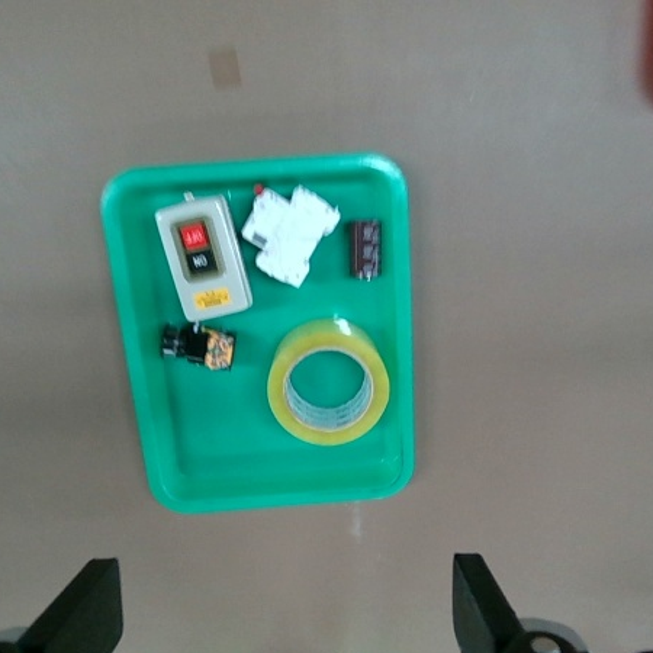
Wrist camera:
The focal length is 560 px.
- Using the green tray located at column 219, row 453 as the anchor, which vertical direction in the image is the yellow label? Answer up or down.
= up
- Should the gripper move right or left so that it ends up farther from the yellow label?
= right
- Where the yellow label located at column 209, row 298 currently is, that's where the tape located at column 315, row 424 should go; what's the move in the camera's left/right, up/down and forward/back directions? Use inches. Round it.
= left: 4, up: 5 and back: 2
- Would you say the green tray located at column 219, row 453 is to the right of my fingertips? Yes or no?
= no
- Does moving the gripper forward 23 inches result in the fingertips passing the green tray located at column 219, row 453? Yes or no?
= yes
